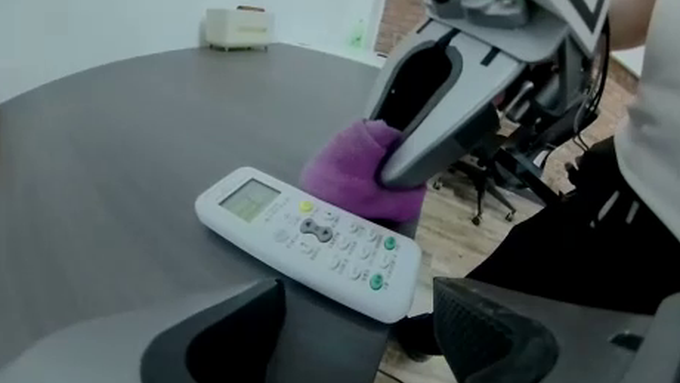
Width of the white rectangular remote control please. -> Best guess: 44 millimeters.
